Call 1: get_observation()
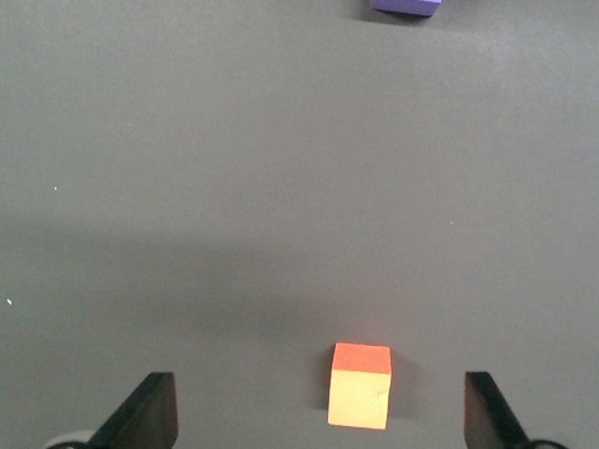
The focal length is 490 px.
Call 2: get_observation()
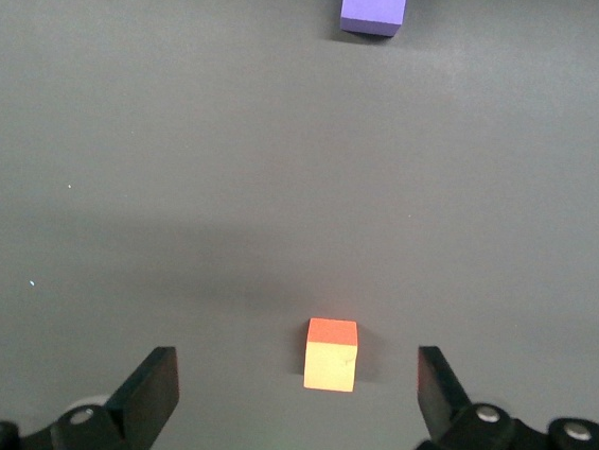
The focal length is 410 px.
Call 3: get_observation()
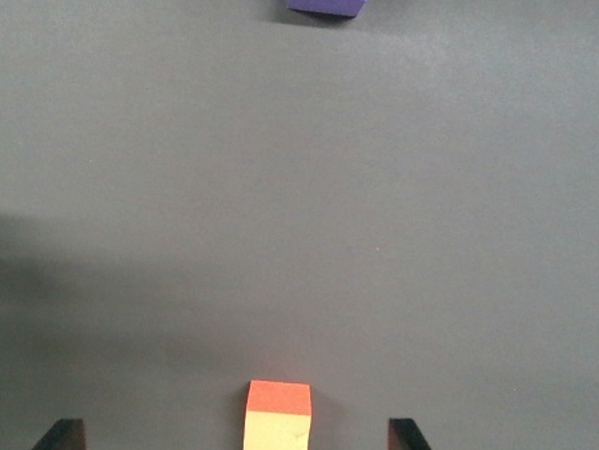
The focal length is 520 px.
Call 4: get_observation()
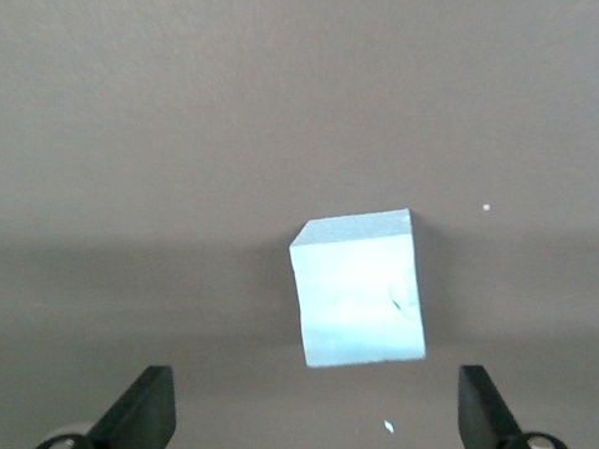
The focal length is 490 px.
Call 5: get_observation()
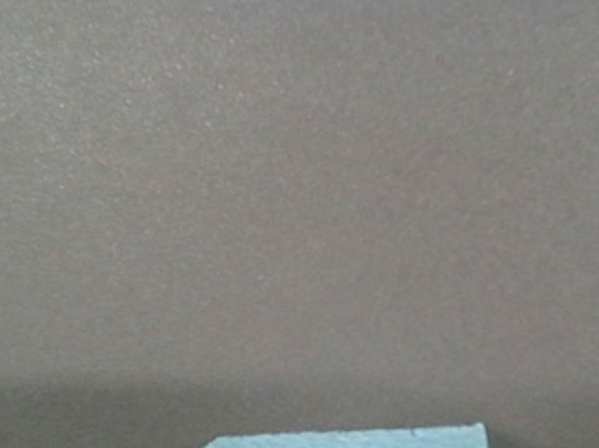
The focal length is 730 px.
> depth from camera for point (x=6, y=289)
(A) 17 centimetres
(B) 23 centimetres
(A)
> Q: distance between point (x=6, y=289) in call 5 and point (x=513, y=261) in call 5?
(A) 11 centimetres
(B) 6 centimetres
(A)
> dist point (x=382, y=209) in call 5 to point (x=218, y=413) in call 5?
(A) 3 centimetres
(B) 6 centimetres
(B)
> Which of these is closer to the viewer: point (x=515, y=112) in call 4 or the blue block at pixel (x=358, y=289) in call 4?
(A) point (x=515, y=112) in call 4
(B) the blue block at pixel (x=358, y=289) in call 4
(B)
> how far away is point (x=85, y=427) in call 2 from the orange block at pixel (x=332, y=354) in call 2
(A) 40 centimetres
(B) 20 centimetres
(A)
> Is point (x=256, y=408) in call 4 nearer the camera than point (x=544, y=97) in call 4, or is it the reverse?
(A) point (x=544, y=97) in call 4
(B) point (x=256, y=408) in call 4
(A)
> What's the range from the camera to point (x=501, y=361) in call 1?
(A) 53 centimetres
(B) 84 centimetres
(A)
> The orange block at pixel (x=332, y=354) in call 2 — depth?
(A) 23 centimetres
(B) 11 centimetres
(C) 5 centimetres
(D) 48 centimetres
(D)
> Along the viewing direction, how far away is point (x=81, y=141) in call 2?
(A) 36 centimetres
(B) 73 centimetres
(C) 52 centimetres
(C)
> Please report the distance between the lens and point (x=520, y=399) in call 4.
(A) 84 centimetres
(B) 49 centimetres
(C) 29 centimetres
(C)
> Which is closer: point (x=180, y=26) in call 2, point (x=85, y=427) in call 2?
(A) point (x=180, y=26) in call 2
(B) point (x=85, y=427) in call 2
(B)
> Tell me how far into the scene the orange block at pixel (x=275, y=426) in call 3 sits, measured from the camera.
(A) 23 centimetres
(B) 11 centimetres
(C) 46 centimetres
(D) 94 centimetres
(C)
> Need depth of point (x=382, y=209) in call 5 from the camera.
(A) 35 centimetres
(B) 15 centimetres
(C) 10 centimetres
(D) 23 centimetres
(B)
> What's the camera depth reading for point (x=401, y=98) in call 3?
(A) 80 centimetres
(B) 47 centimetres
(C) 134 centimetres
(B)
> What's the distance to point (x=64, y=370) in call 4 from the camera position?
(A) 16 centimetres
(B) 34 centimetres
(B)
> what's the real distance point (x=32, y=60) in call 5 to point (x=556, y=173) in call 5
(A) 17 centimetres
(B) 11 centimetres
(B)
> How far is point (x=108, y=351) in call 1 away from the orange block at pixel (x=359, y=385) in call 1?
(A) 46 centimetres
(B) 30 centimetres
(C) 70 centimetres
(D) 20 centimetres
(B)
